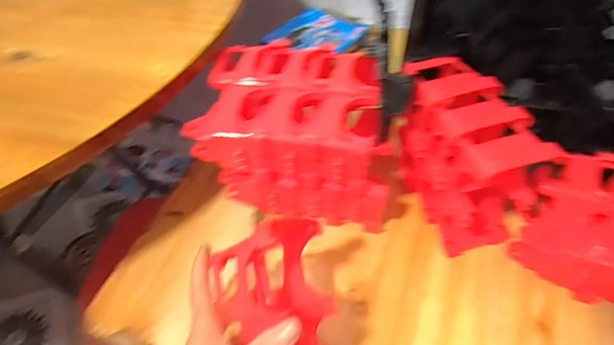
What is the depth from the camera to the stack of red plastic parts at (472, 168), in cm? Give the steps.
Edges: (455, 57), (455, 256)
Real span across the line of sight ≈ 22.4 cm
Apparent span = 256 - 57 = 199 px
Focal length ≈ 410 px
Depth = focal length * real span / apparent span = 410 * 22.4 / 199 = 46.2 cm
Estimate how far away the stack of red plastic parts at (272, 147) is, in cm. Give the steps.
Edges: (181, 131), (378, 131)
Real span across the line of sight ≈ 22.8 cm
Apparent span = 378 - 181 = 197 px
Depth = focal length * real span / apparent span = 410 * 22.8 / 197 = 47.5 cm
